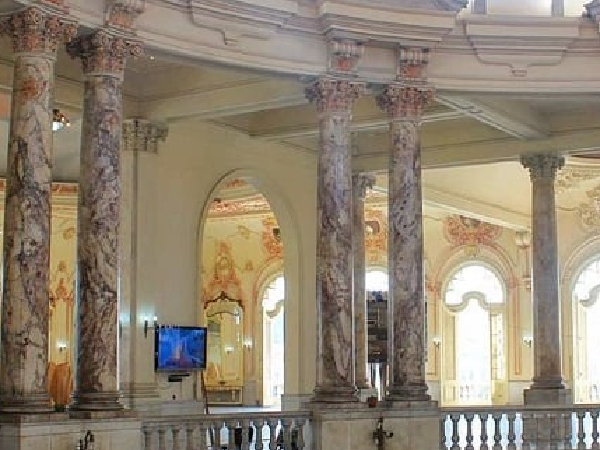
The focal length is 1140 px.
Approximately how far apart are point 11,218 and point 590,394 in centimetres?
2133

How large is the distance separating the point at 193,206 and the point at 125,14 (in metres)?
6.61

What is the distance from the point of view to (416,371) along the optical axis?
51.1 feet

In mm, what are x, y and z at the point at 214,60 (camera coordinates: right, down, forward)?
(-1101, -2147, 15178)

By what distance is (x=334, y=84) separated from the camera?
1581cm

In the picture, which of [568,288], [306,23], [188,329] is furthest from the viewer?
[568,288]

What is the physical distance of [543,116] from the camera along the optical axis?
66.8 ft

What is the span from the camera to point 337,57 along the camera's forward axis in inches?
622

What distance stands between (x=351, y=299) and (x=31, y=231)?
4.64m

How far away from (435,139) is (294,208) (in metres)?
3.06

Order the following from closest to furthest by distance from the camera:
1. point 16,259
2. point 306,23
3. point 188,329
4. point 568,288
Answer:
1. point 16,259
2. point 306,23
3. point 188,329
4. point 568,288

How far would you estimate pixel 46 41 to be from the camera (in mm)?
13071

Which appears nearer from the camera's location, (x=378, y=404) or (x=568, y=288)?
(x=378, y=404)

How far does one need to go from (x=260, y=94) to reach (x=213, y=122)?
3108 mm

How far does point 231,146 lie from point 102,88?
7388mm

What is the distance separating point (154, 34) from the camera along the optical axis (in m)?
14.5

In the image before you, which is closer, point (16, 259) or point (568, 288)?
point (16, 259)

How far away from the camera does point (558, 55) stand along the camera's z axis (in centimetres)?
1648

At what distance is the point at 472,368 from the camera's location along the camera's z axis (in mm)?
34016

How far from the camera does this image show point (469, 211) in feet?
94.9

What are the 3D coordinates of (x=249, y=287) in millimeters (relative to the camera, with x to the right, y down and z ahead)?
(-1536, 1929, 35686)

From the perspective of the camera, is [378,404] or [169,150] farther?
[169,150]

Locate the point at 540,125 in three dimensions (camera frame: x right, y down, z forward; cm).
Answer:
(433, -181, 2031)
